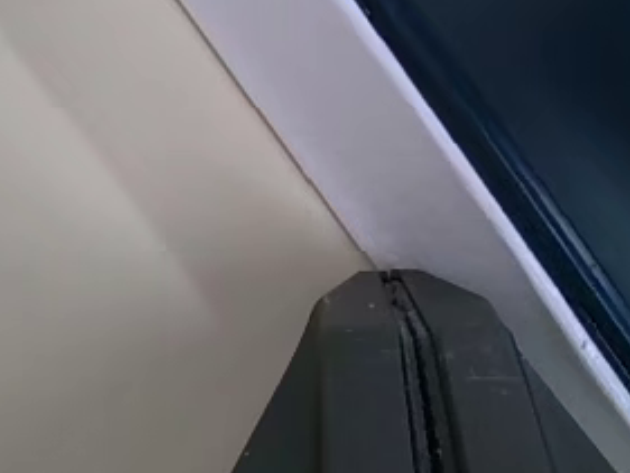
Q: Let me know the depth of point (137, 232). Give it in m. Reply in plain English.
A: Point (137, 232) sits 0.093 metres from the camera.
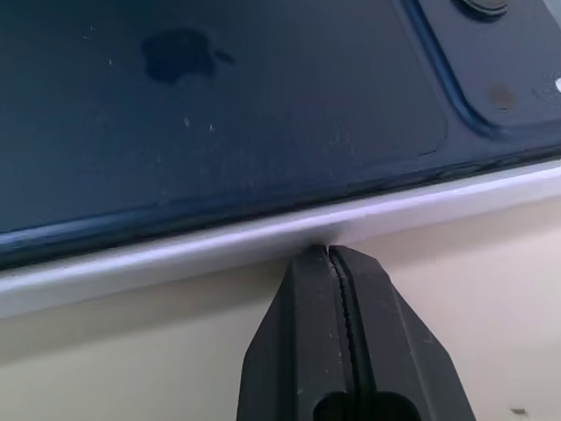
Q: Let me know the depth of point (27, 193). Give it in m. Reply in plain English.
A: Point (27, 193) sits 0.077 metres from the camera.
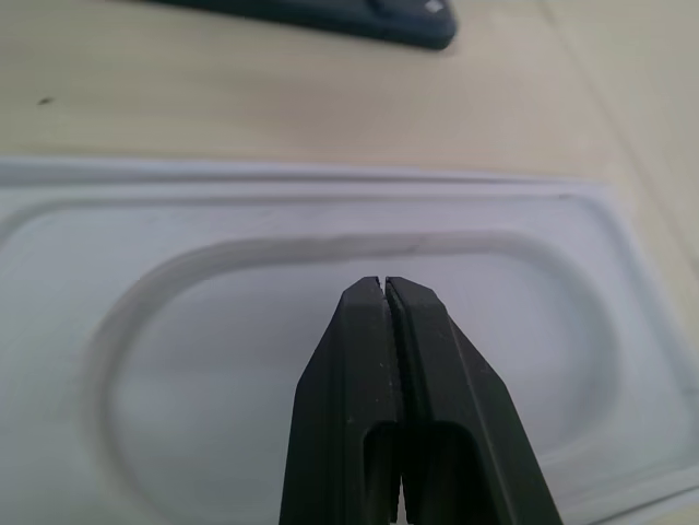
Q: Let me know the depth of point (357, 278). Give it in m. Reply in plain English.
A: Point (357, 278) sits 0.111 metres from the camera.
